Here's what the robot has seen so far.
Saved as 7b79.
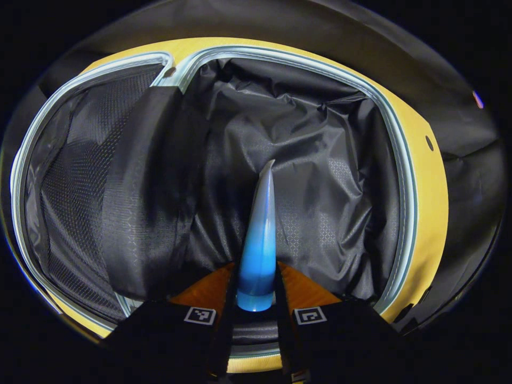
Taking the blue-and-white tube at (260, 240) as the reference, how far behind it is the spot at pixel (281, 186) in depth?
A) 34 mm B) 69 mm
A
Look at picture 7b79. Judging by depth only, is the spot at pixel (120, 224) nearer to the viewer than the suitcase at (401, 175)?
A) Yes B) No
A
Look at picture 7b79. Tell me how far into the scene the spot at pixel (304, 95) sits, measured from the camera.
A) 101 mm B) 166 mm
B
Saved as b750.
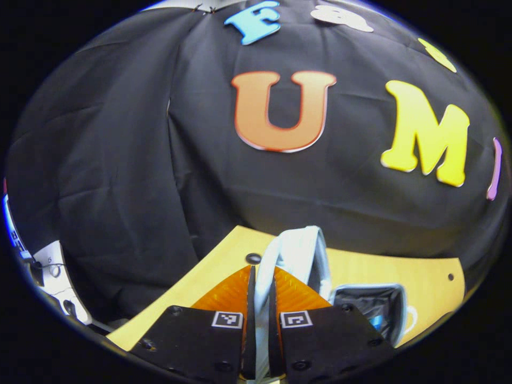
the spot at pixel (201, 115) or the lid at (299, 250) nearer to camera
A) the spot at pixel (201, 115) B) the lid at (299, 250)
B
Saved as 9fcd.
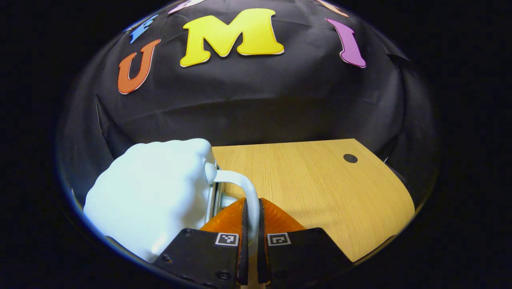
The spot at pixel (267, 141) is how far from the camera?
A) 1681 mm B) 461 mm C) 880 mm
B
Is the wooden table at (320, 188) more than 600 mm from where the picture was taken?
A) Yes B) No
B
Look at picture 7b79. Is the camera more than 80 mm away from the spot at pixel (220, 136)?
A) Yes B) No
A
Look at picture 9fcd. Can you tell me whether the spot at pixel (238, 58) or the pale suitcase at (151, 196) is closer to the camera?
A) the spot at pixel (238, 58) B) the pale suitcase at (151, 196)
B
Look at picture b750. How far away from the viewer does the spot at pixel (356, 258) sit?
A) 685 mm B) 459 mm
B
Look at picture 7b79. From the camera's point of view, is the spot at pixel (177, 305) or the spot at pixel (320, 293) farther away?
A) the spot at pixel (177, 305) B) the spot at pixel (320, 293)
B
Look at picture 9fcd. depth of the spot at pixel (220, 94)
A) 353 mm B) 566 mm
A
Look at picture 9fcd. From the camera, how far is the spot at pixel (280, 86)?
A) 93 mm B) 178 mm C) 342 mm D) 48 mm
C
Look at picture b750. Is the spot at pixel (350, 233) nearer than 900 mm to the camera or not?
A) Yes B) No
A
